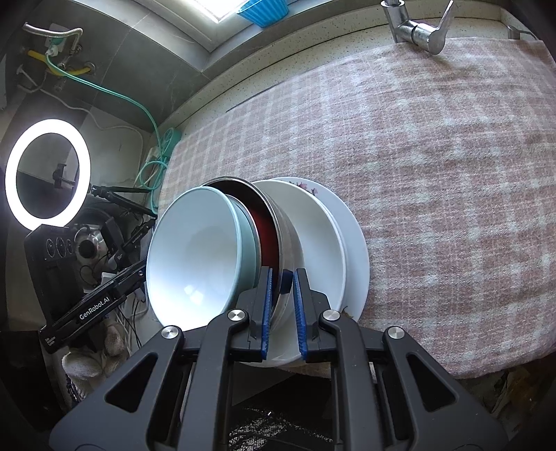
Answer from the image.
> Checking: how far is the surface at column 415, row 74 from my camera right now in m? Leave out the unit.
0.184
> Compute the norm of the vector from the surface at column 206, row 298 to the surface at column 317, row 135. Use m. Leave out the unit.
0.216
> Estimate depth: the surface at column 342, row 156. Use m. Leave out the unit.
0.219
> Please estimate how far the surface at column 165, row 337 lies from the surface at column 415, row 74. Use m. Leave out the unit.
0.337
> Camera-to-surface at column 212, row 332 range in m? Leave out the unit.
0.067
